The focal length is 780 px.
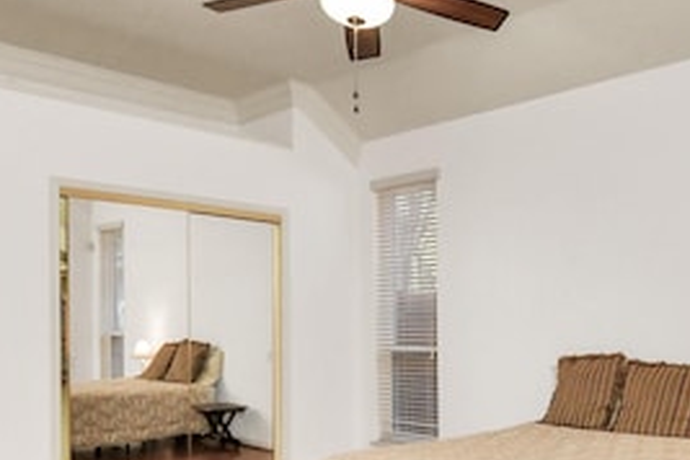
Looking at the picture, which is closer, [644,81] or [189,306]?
[644,81]

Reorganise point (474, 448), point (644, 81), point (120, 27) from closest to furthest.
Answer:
point (474, 448) → point (644, 81) → point (120, 27)

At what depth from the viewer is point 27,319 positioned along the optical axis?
5.30 m

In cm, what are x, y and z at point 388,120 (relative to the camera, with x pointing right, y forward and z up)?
(40, 655, 88)

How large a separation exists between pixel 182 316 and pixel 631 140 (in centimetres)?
344

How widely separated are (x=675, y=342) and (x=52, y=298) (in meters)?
3.92

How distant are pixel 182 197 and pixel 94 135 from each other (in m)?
0.66

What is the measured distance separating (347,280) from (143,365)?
5.88 feet

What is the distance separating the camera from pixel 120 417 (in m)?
5.74

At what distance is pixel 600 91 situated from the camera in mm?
5072

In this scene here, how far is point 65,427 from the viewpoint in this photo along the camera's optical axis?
17.6ft

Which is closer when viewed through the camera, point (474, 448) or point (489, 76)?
point (474, 448)

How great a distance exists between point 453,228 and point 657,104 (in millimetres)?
1884

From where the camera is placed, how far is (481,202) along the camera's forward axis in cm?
582

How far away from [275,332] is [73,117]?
2.02m

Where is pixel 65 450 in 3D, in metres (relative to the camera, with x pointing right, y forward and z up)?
(-1.74, 5.32, -1.44)

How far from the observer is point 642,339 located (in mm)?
4595

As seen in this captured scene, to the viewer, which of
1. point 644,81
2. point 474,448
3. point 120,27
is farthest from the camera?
point 120,27

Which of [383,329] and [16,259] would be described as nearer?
[16,259]

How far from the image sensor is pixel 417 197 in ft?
21.2

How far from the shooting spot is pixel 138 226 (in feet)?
19.1

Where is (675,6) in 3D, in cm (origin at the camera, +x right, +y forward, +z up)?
(186, 428, 127)

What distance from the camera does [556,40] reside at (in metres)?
4.92
